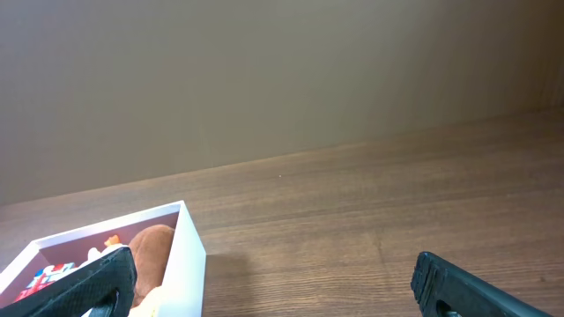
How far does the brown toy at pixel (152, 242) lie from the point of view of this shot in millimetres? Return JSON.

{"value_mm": 303}

